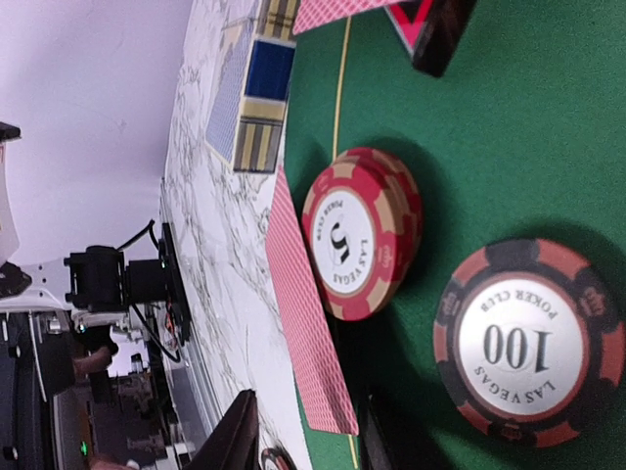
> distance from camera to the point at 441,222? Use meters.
0.072 meters.
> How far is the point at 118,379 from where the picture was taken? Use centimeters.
283.1 centimeters.
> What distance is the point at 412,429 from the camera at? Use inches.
3.1 inches.
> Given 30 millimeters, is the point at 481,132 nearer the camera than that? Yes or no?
No.
